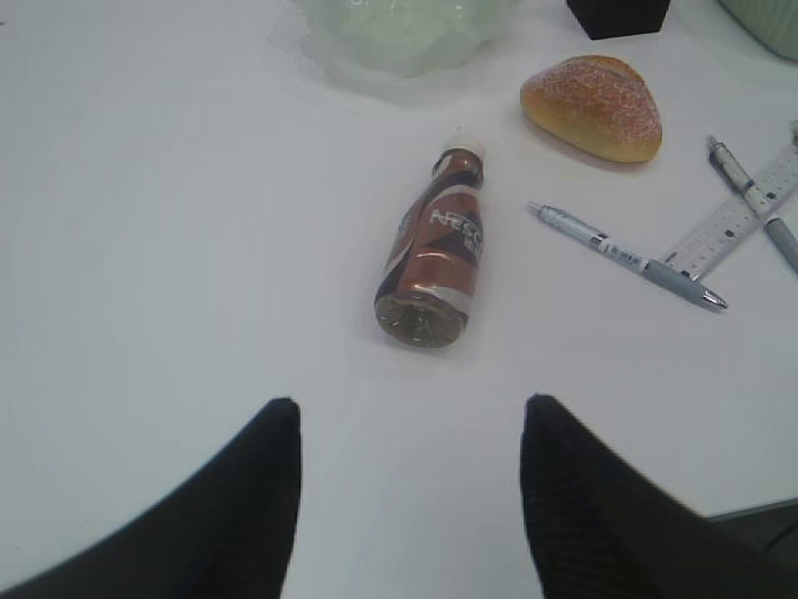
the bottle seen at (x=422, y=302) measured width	54 millimeters.
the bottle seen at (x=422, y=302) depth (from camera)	354 millimeters.
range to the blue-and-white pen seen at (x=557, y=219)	448 millimeters.
